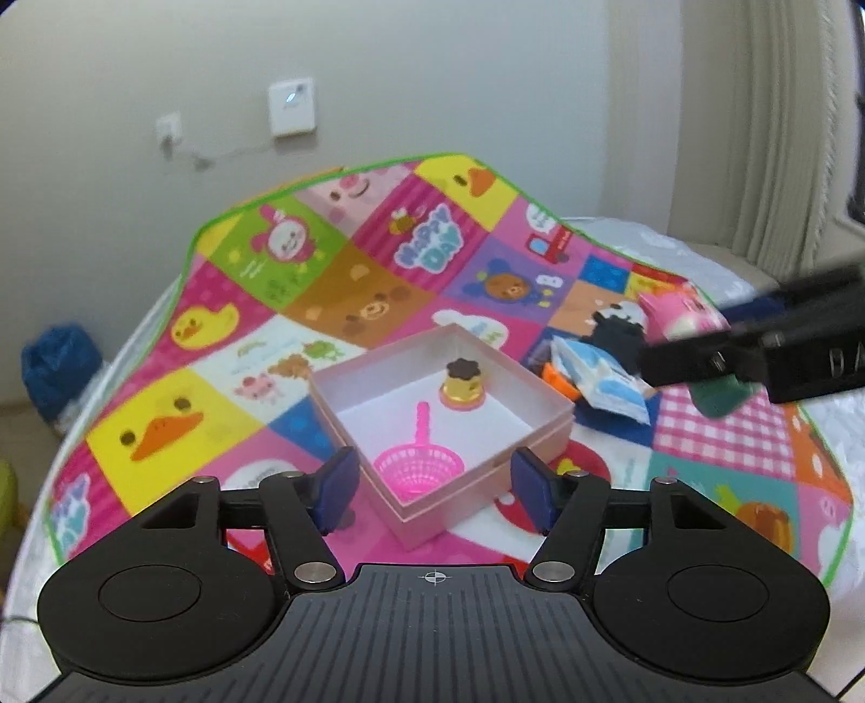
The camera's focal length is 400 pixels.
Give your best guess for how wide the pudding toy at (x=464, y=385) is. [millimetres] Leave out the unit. 48
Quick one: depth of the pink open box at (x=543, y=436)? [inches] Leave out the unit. 14.1
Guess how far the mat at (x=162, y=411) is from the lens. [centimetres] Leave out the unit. 42.0
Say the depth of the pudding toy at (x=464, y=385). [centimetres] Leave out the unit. 45.3
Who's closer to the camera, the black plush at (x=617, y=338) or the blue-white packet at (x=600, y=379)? blue-white packet
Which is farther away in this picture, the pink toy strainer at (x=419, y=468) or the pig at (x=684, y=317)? pink toy strainer
